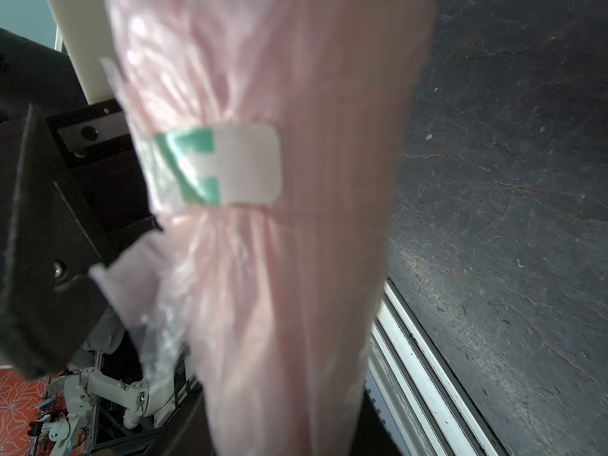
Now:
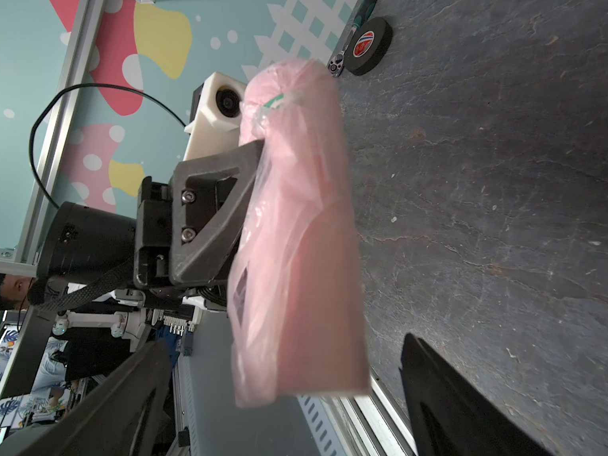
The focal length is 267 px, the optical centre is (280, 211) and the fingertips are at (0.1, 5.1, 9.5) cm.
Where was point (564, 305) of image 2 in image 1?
[586, 226]
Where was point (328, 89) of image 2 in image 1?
out of view
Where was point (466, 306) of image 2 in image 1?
[487, 222]
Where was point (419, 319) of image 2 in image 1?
[437, 231]
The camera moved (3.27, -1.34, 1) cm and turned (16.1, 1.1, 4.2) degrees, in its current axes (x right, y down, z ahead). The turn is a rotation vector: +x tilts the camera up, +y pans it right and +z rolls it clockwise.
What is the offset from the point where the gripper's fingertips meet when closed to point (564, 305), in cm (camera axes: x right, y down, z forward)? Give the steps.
In image 1: (586, 226)
Lens distortion: small
Without the rotation = (586, 226) rotated by (-16.1, -1.1, -4.2) degrees = (591, 280)
Disparity in x = 591 - 564 = 27 px
Pixels from centre = 591 - 280 = 311 px
Depth = (focal length * move right - pixels from centre * move ahead) / disparity = (267 * 3.27 - 311 * 1) / 27 = (873.09 - 311) / 27 = 562.09 / 27 = 20.8 cm
Right of the camera ~ 22.2 cm
Down from the camera ~ 6.9 cm
Offset = (right, down, depth) - fingertips = (22.2, 6.9, 20.8) - (0.1, 5.1, 9.5) = (22.1, 1.8, 11.3) cm
If I closed now, would that point be between the fingertips? no
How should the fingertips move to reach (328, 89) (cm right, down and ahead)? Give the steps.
In image 1: out of view, so can't triangulate
Depth by eye ~ 10.9 cm
Right of the camera ~ 2.0 cm
Down from the camera ~ -4.6 cm
Offset = (right, down, depth) - fingertips = (2.0, -4.6, 10.9) - (0.1, 5.1, 9.5) = (1.9, -9.7, 1.4) cm
If I closed now, would that point be between the fingertips? no
